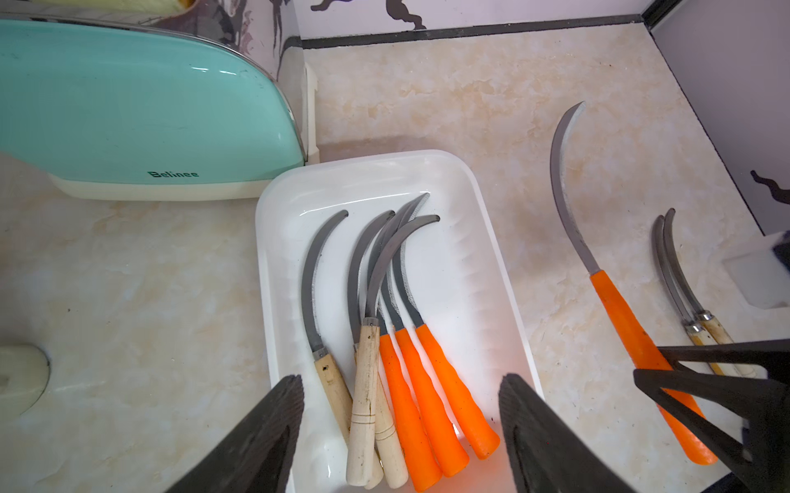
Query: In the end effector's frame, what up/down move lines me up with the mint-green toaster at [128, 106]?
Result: 0.076 m up
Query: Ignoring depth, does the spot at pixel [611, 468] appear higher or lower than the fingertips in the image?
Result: lower
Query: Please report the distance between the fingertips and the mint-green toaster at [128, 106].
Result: 0.260 m
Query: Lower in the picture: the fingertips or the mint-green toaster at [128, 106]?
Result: the fingertips
